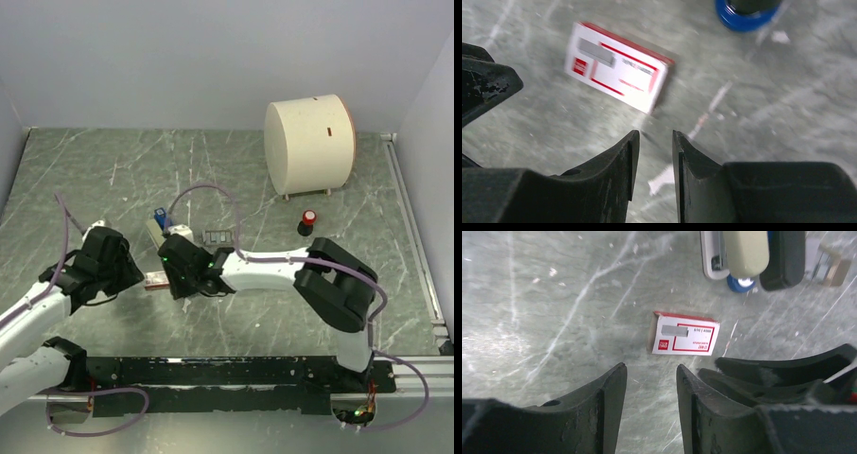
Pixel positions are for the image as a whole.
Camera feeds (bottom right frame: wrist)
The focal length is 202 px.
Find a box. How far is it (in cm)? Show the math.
Pixel: (684, 334)
Endpoints: (680, 354), (686, 315)
Size in the image = √((686 − 680)² + (354 − 315)²) = 39 px
Physical size ≈ 3.9 cm
Distance from the camera = focal length × physical size / size in the image = 202 × 3.9 / 39 = 20.2 cm
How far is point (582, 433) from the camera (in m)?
0.070
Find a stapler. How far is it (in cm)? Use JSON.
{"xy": [741, 263], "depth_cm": 15.0}
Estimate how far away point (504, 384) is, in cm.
16.2
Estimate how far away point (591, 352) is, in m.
0.181
